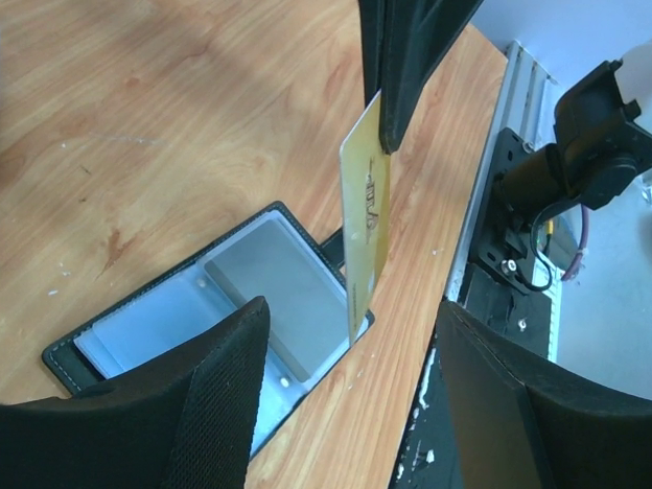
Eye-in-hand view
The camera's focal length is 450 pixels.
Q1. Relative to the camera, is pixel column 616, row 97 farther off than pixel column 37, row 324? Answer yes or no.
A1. Yes

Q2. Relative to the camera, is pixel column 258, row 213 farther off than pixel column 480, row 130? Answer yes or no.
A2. No

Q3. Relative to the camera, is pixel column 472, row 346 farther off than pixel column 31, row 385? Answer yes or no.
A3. No

